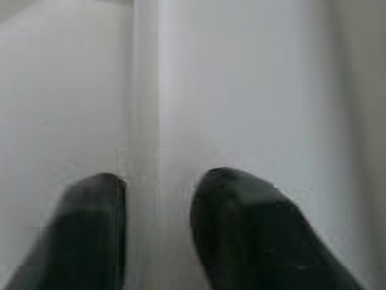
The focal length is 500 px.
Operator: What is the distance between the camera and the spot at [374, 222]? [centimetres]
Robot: 11
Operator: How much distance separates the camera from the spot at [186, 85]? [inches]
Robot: 5
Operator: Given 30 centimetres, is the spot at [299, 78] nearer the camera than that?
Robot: yep
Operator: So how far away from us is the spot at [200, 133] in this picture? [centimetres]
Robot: 13
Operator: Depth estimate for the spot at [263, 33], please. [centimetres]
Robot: 14
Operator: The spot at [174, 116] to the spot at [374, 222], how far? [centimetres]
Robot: 5
